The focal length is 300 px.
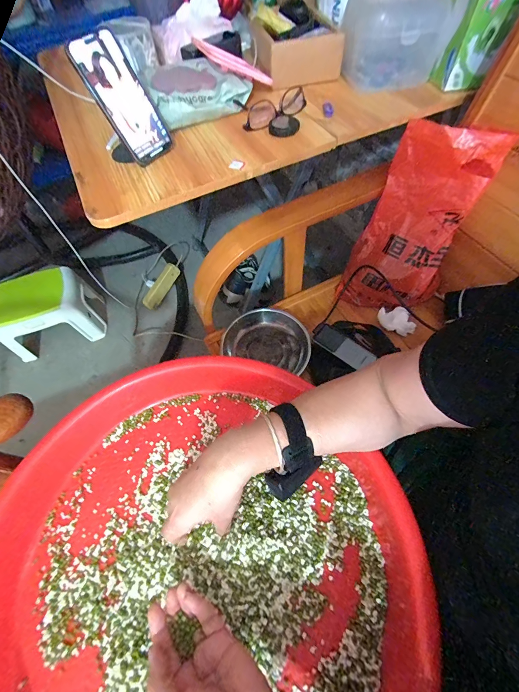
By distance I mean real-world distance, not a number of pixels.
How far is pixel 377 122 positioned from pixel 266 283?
0.62 meters

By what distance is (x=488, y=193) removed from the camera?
0.56 metres

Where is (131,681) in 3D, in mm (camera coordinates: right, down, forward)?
(-137, 361, 325)

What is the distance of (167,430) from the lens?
47.9cm

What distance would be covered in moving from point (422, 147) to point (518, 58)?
6.46 inches

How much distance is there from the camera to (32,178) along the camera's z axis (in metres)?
1.06

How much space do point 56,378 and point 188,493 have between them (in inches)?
40.54

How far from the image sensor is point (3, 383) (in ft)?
3.60

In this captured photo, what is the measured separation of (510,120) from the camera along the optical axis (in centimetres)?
50.2

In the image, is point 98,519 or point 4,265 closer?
point 98,519

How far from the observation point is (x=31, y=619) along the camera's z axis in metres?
0.38

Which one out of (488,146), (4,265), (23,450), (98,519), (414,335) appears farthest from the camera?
(4,265)

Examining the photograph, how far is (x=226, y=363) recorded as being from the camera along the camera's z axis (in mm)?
463

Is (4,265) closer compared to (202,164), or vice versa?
(202,164)

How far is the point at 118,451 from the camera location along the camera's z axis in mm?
473

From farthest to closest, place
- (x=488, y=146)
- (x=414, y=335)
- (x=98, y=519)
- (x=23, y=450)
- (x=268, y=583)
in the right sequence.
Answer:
(x=23, y=450) → (x=414, y=335) → (x=488, y=146) → (x=98, y=519) → (x=268, y=583)

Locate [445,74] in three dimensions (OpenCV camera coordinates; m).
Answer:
(0.350, -0.511, 0.571)

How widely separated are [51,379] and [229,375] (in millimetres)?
941

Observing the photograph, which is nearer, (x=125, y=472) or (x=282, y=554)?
(x=282, y=554)

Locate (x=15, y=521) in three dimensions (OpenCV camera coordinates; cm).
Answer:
(-34.2, 24.6, 42.5)

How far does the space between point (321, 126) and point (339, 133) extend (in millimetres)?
42

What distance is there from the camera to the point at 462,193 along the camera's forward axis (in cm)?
52.6

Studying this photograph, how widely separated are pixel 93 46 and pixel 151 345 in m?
0.80
